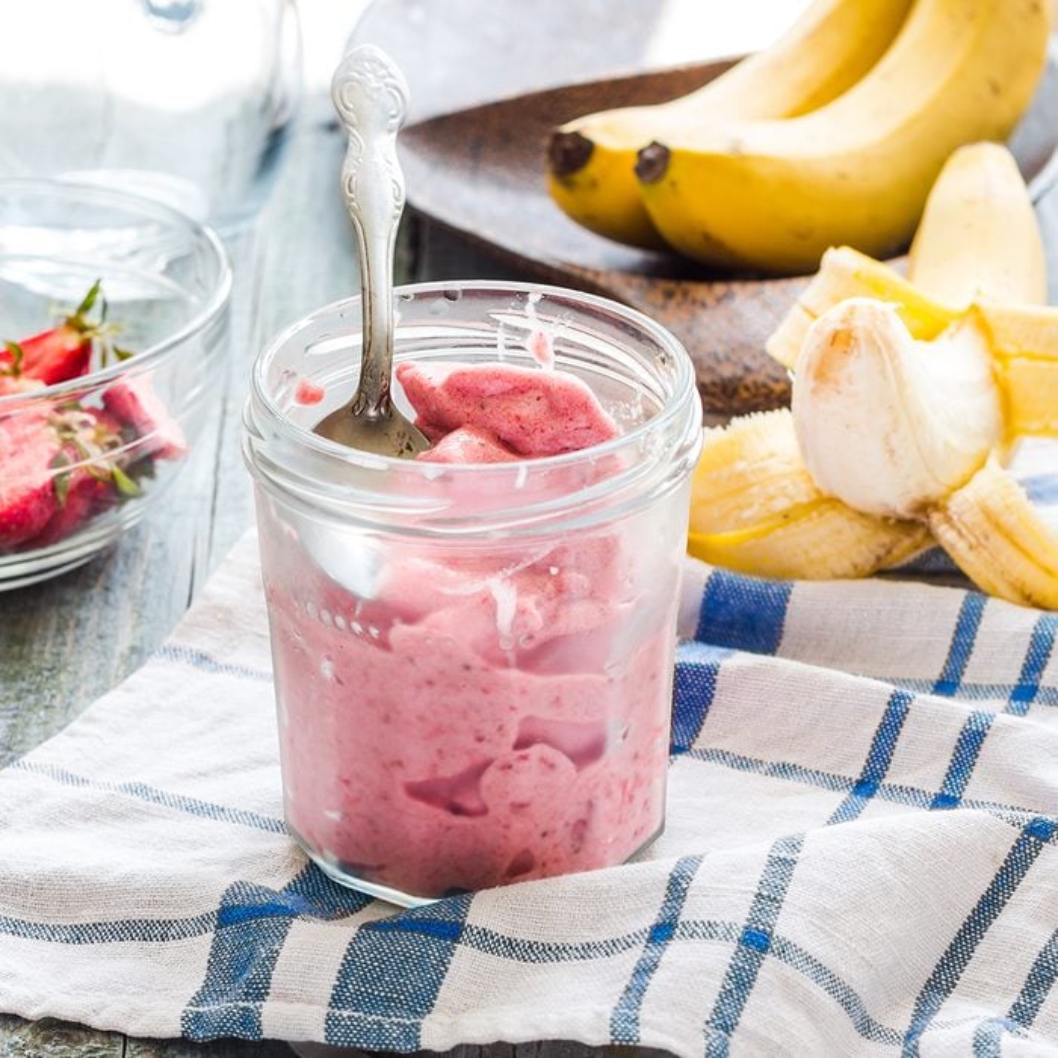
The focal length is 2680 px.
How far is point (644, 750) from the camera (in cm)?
54.2
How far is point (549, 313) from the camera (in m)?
0.56
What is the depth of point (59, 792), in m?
0.57
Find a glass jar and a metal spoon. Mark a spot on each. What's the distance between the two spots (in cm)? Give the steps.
Glass jar: at (475, 600), depth ≈ 50.2 cm
Metal spoon: at (375, 244), depth ≈ 52.4 cm
Difference in the image plane ≈ 7.2 cm
Depth difference = 52.4 − 50.2 = 2.2 cm
Straight-line distance = √(difference in the image plane² + depth difference²) = √(7.2² + 2.2²) = 7.5 cm
